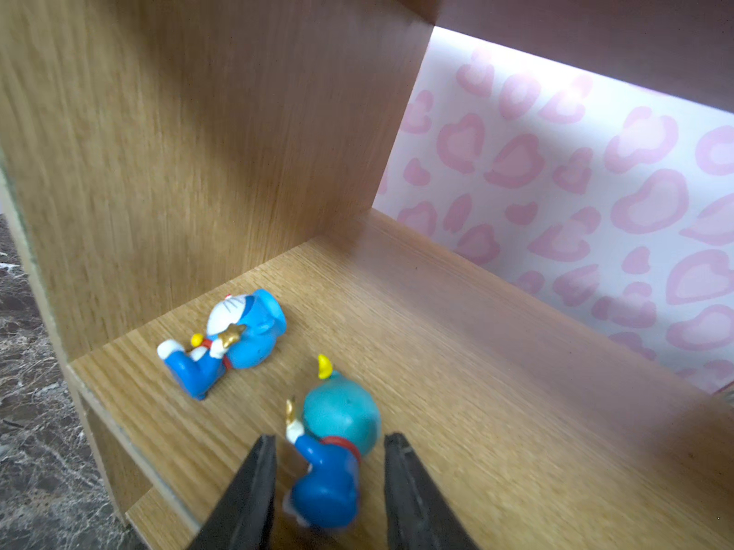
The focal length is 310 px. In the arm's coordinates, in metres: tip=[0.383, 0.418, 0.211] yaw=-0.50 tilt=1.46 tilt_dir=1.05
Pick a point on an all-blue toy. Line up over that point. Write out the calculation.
All-blue toy: pixel (336, 436)
Going straight down, the gripper lands at: (331, 451)
Gap right in the picture ≈ 0.001 m
Gap up in the picture ≈ 0.004 m
Picture right, in the arm's axes = (cos(yaw), sin(yaw)) = (cos(-0.50), sin(-0.50)) = (0.878, -0.479)
Picture up, in the arm's axes = (-sin(yaw), cos(yaw)) = (0.479, 0.878)
Move = gap right × picture right + gap up × picture up = 0.001 × (0.878, -0.479) + 0.004 × (0.479, 0.878) = (0.003, 0.003) m
Target = tip + move = (0.383, 0.418) + (0.003, 0.003) = (0.386, 0.421) m
Distance to move = √(0.003² + 0.003²) = 0.004 m
Already lined up (within 0.02 m)? 0.004 < 0.02, so yes
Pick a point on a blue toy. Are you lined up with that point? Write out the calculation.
Blue toy: pixel (247, 319)
Going straight down, the gripper lands at: (331, 451)
Gap right in the picture ≈ -0.035 m
Gap up in the picture ≈ 0.039 m
Picture right, in the arm's axes = (cos(yaw), sin(yaw)) = (cos(-0.50), sin(-0.50)) = (0.878, -0.479)
Picture up, in the arm's axes = (-sin(yaw), cos(yaw)) = (0.479, 0.878)
Move = gap right × picture right + gap up × picture up = -0.035 × (0.878, -0.479) + 0.039 × (0.479, 0.878) = (-0.012, 0.051) m
Target = tip + move = (0.383, 0.418) + (-0.012, 0.051) = (0.371, 0.469) m
Distance to move = √((-0.012)² + 0.051²) = 0.052 m
Lined up (within 0.02 m)? 0.052 ≥ 0.02, so no
